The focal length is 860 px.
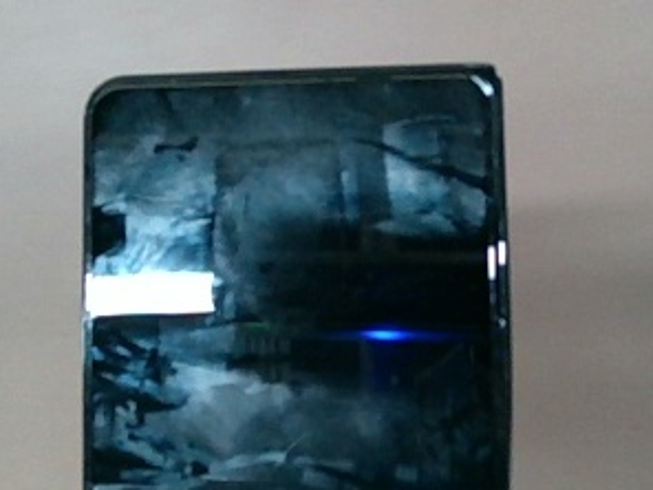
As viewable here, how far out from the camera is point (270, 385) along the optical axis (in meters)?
0.145

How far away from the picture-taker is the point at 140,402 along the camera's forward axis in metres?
0.148

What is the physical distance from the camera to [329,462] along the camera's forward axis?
14.2 cm

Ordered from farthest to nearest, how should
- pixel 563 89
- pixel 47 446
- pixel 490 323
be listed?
pixel 47 446, pixel 563 89, pixel 490 323

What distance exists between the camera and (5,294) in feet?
1.462

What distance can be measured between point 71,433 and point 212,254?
1.122ft

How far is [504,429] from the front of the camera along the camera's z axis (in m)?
0.139

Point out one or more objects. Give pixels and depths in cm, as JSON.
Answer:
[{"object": "slim black phone", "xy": [292, 336], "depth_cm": 14.5}]

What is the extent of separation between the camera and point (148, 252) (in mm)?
149

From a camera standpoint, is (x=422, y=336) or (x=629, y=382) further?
(x=629, y=382)

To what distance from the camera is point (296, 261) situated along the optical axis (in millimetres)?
145

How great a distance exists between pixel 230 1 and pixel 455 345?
0.318 metres

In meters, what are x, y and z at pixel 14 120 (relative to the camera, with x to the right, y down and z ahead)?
(-0.156, -0.063, 0.433)

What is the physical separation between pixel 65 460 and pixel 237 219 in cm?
35.3

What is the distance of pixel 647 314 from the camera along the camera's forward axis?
0.433 meters

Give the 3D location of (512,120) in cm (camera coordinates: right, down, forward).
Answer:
(9.3, -6.2, 42.2)

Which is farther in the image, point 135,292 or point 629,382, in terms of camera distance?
point 629,382

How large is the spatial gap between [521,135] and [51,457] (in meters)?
0.296
